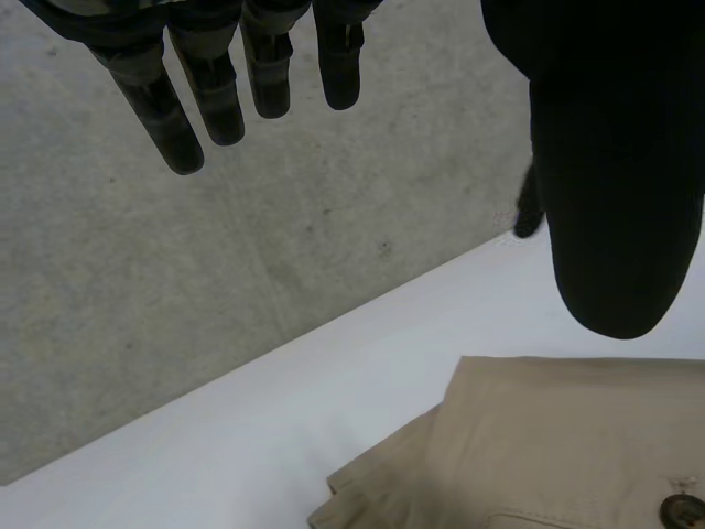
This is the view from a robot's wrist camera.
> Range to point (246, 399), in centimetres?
Depth: 52.5 centimetres.
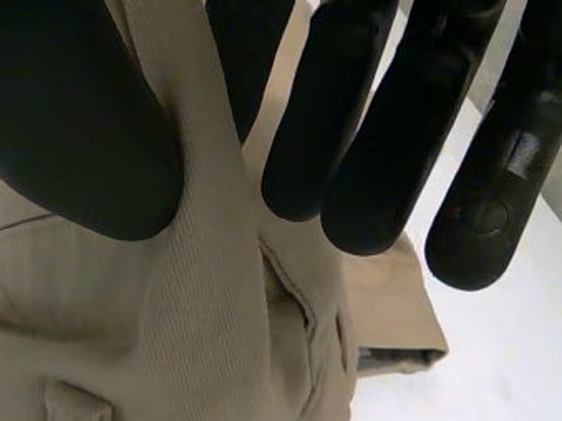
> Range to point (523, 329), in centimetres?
Depth: 46.5 centimetres.
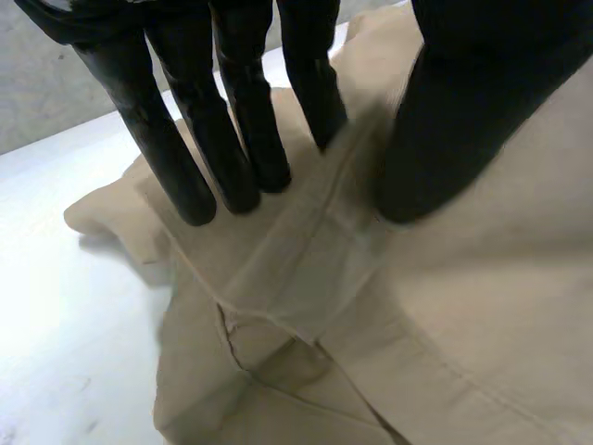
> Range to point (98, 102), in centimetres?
Depth: 60.9 centimetres.
